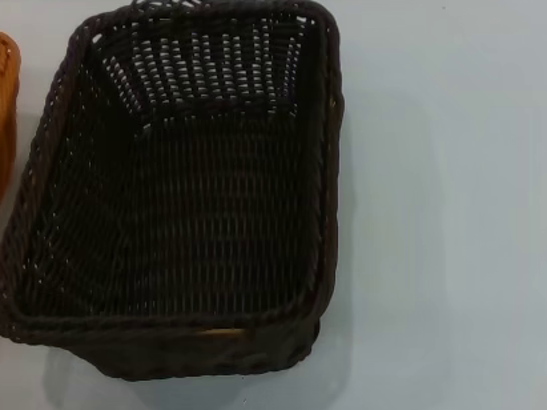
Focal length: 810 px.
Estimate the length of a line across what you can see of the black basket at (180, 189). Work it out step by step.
True size ≈ 19.5 cm
Edge pixels: (23, 174), (338, 199)
Size in the image = sqrt((338 - 23)^2 + (199 - 174)^2) = 316 px
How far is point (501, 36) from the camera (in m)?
0.687
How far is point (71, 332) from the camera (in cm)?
43.4
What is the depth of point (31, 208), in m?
0.483
